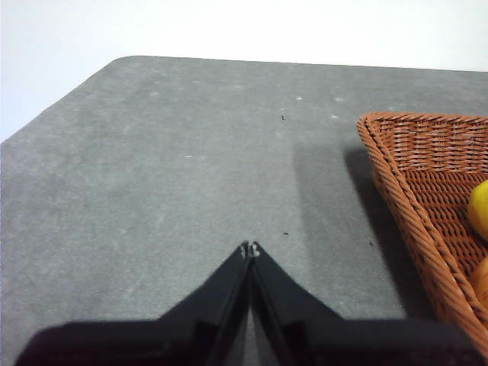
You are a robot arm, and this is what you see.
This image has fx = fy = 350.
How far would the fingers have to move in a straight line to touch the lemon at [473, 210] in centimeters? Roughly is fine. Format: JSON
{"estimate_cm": 24}
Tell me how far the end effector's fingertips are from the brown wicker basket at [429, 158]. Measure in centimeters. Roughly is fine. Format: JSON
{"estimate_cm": 32}
